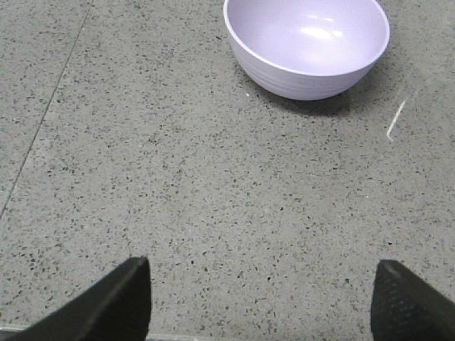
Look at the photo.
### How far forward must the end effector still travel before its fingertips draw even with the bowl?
Roughly 301 millimetres.

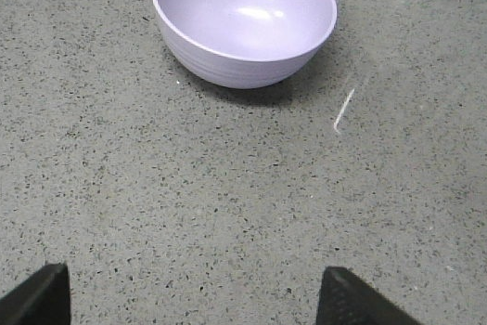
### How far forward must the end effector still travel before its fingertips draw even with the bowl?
Roughly 300 millimetres.

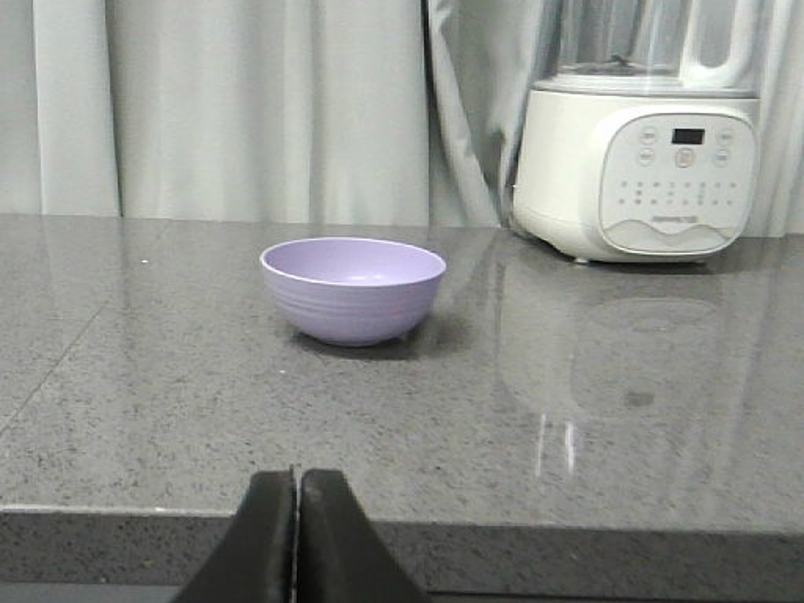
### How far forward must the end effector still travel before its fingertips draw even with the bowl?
Roughly 380 millimetres.

